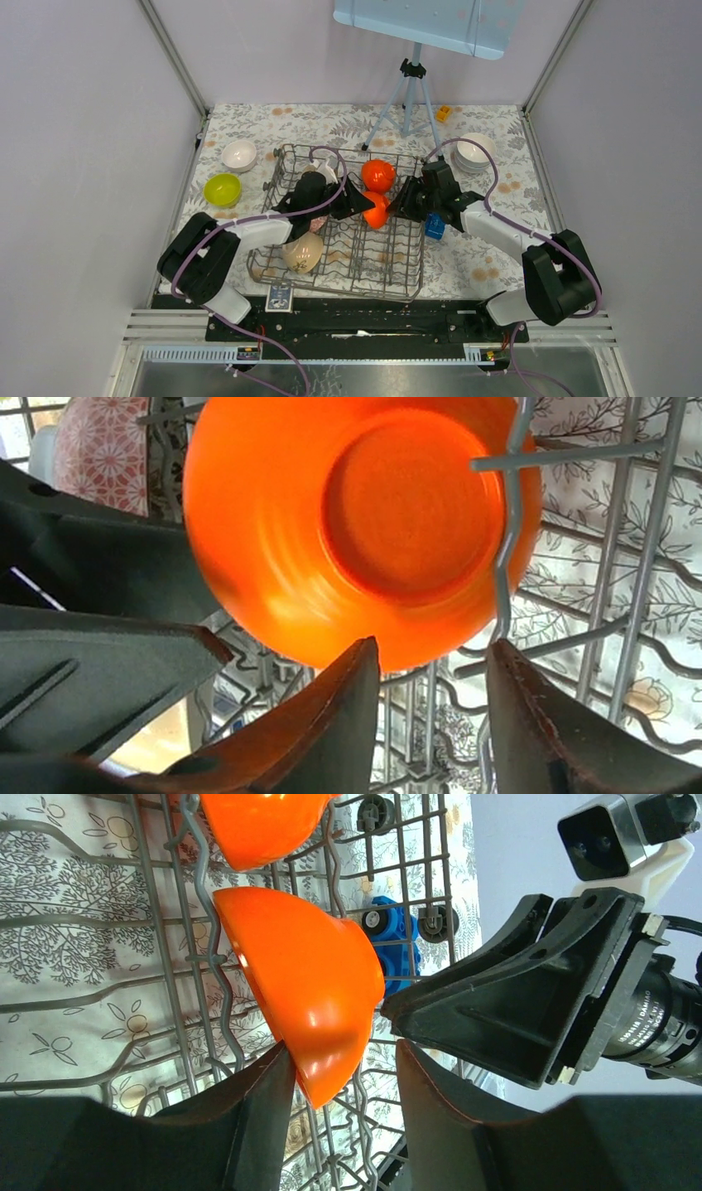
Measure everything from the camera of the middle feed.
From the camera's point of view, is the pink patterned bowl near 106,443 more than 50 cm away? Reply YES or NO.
NO
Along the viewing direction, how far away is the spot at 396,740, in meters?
0.324
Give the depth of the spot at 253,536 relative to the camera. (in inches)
6.1
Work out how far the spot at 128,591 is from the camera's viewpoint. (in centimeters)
21.1
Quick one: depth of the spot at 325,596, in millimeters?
155
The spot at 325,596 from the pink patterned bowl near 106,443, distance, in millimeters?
158
